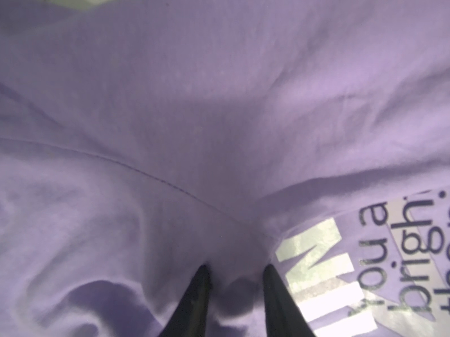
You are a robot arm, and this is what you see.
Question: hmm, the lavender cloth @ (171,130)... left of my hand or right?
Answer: left

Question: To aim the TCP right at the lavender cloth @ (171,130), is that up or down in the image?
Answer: up

